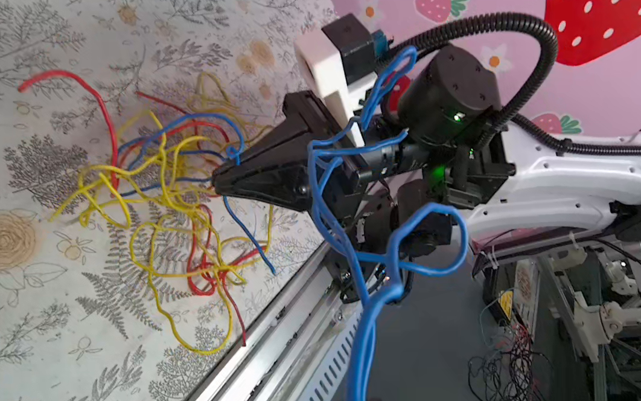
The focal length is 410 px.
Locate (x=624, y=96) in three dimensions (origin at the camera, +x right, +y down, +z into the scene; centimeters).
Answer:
(49.7, -15.8, 60.4)

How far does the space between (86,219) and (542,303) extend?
1.142 m

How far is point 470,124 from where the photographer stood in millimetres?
318

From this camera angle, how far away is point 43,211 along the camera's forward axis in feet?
1.123

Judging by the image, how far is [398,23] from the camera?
749 millimetres

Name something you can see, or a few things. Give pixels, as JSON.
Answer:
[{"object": "blue cable", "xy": [361, 373]}]

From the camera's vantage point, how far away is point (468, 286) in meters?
0.798

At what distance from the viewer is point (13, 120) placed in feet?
1.132

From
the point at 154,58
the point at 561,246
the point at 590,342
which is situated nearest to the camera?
the point at 154,58

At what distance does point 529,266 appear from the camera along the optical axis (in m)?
1.065

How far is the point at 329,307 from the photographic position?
521mm

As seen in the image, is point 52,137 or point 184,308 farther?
point 184,308

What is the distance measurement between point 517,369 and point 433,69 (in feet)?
2.517

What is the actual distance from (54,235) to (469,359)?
0.665m

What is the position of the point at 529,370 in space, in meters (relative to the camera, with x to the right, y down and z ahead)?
(0.476, 0.359, 0.876)

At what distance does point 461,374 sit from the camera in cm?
69.3

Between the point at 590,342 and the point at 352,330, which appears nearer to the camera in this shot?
the point at 352,330

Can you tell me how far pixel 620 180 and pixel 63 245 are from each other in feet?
1.684
